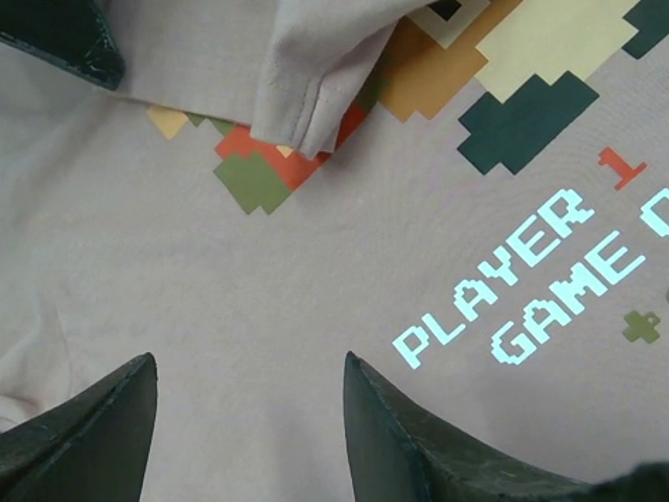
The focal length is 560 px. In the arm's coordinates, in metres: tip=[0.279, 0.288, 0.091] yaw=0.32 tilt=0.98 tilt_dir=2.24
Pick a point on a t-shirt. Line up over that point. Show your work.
T-shirt: at (497, 235)
Where the gripper would land: (343, 350)
Offset right in the image ≈ 0.056 m
Offset up in the image ≈ 0.042 m
Image right, in the arm's axes = (cos(yaw), sin(yaw)) = (cos(0.32), sin(0.32)) = (0.949, 0.315)
Image up, in the arm's axes = (-sin(yaw), cos(yaw)) = (-0.315, 0.949)
Move = offset right · image right + offset up · image up = 0.056 · (0.949, 0.315) + 0.042 · (-0.315, 0.949) = (0.040, 0.057) m
New position = tip + move = (0.279, 0.288) + (0.040, 0.057) = (0.319, 0.345) m
Distance to move = √(0.040² + 0.057²) = 0.070 m
Lined up before the move (within 0.02 m)? 0.070 ≥ 0.02, so no
